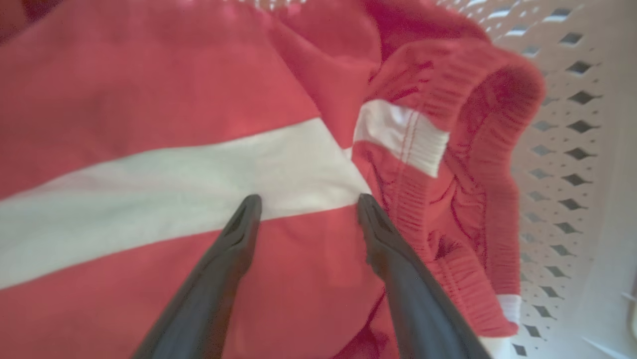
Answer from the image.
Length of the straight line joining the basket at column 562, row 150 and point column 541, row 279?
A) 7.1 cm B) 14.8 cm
A)
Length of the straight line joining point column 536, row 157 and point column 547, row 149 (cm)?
0.6 cm
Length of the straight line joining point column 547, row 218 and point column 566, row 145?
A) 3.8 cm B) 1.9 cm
A)
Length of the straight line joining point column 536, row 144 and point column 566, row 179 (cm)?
2.0 cm
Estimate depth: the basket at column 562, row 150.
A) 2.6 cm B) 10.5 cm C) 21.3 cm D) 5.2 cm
B)
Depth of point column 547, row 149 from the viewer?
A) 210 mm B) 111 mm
B)
